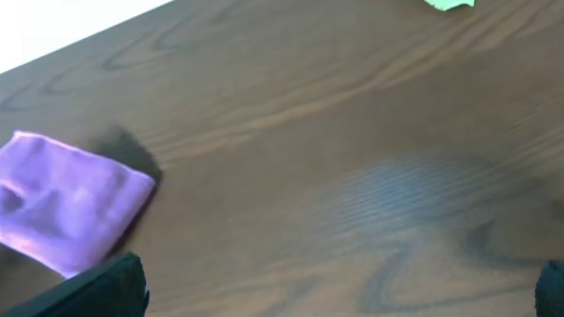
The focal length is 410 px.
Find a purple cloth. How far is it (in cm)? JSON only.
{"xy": [61, 206], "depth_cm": 41.6}
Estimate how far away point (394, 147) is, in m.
0.402
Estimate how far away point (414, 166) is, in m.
0.386
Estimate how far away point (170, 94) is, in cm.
55.0
